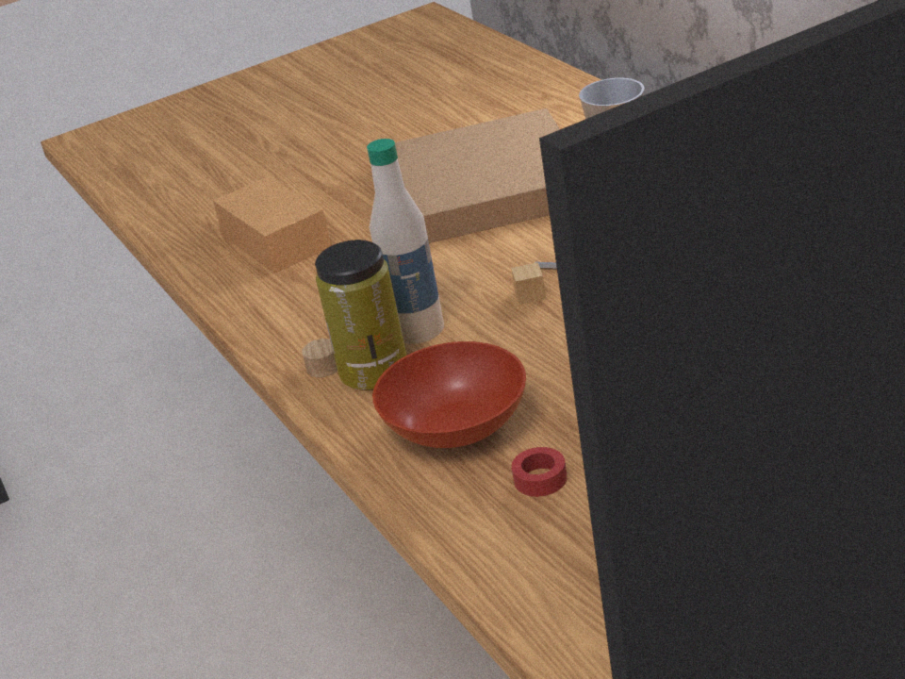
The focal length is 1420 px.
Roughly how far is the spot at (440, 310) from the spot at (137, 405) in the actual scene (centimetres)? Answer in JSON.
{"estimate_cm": 157}
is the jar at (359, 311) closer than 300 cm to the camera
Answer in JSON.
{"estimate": true}
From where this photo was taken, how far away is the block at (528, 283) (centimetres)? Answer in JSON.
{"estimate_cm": 160}
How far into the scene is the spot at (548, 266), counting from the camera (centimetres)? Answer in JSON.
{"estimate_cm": 167}
